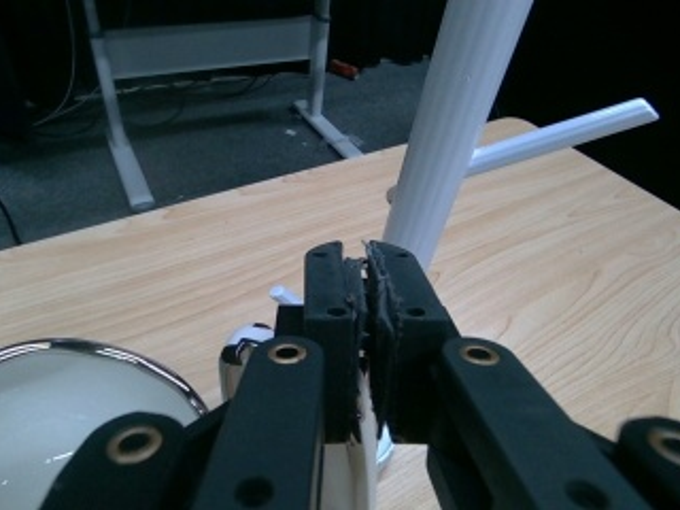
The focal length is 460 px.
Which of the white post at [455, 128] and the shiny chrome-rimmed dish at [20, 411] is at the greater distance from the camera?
The shiny chrome-rimmed dish.
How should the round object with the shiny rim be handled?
Gently, without knocking its rim
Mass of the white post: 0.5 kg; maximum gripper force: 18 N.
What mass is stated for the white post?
0.5 kg
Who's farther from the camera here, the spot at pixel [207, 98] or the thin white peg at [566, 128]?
The spot at pixel [207, 98].
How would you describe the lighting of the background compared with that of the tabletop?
The background is dim, whereas the tabletop is more brightly lit.
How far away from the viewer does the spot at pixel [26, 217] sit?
125.7 centimeters.
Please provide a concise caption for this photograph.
Black gripper above a wooden-topped table
